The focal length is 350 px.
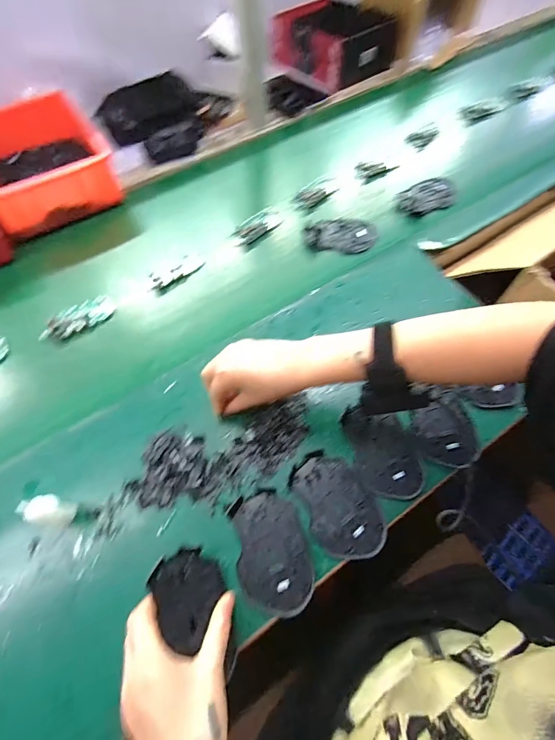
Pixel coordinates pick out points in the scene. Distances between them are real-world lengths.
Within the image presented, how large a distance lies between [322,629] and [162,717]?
0.820 ft

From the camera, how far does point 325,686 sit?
1.338 feet

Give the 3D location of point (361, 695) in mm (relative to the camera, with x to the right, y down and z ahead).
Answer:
(82, 319, 339)

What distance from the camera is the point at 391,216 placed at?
0.597 meters

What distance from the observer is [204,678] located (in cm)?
27.2

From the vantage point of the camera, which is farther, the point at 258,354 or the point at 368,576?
the point at 368,576

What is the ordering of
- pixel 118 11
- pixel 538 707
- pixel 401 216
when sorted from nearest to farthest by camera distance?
pixel 538 707 < pixel 401 216 < pixel 118 11

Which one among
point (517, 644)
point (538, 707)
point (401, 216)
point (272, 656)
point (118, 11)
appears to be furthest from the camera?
point (118, 11)

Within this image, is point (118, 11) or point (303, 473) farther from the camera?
point (118, 11)

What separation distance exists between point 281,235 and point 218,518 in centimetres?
43.8

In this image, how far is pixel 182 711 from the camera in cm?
25.4

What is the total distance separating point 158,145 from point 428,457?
732mm

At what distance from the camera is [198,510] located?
377mm

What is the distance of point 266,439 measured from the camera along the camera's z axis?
0.406 m

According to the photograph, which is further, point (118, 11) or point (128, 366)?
point (118, 11)

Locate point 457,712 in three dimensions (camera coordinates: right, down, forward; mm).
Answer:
(128, 244, 247)

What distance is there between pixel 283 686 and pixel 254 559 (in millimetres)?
191

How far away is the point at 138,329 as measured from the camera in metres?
0.508

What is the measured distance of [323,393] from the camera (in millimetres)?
434

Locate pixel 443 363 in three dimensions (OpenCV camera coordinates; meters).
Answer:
(0.142, -0.006, 0.297)

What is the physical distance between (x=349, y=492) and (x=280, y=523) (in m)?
0.083

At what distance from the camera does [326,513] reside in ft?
1.232

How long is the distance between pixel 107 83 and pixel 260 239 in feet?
1.849
